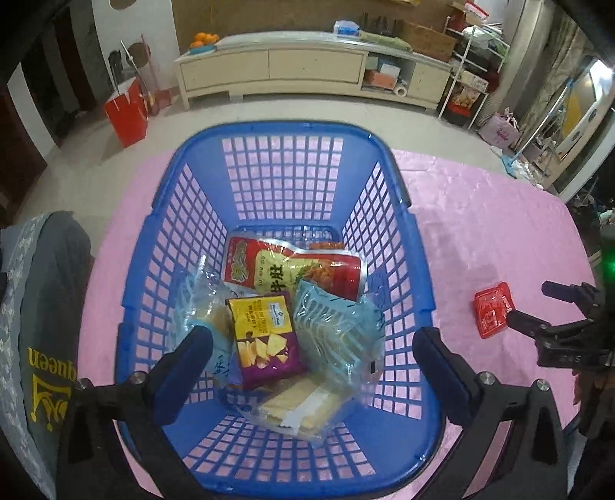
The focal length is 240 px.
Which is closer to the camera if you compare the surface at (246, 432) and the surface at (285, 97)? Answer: surface at (246, 432)
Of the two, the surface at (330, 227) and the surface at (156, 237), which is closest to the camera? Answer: surface at (156, 237)
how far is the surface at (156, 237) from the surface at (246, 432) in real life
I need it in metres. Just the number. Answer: 0.156
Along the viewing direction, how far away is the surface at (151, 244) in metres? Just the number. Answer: 0.123
